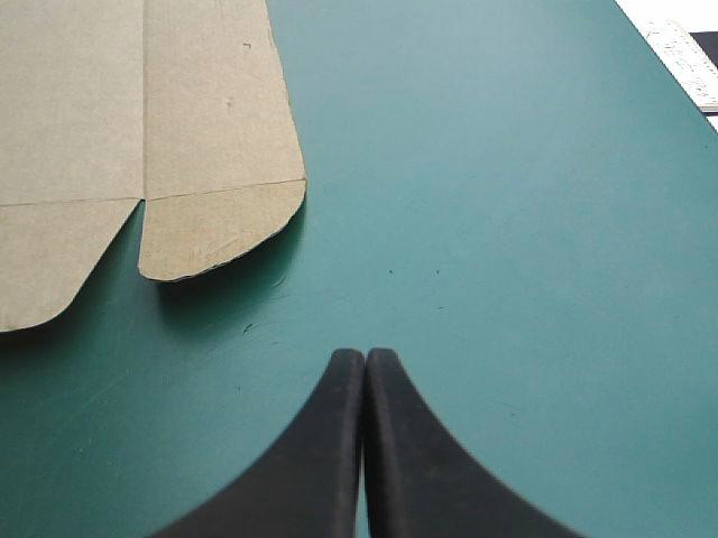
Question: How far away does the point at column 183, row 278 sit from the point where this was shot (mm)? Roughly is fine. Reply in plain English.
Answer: The point at column 183, row 278 is at a depth of 288 millimetres.

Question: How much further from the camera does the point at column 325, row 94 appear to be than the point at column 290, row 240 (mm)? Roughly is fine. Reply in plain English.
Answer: The offset in depth of the point at column 325, row 94 relative to the point at column 290, row 240 is 88 millimetres.

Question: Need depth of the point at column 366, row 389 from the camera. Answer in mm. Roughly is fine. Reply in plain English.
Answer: The point at column 366, row 389 has a depth from the camera of 100 millimetres.

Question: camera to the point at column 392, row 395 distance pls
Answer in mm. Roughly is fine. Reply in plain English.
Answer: The picture puts the point at column 392, row 395 at a depth of 96 millimetres.

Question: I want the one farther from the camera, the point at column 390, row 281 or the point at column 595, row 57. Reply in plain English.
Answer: Of the point at column 390, row 281 and the point at column 595, row 57, the camera is farther from the point at column 595, row 57.

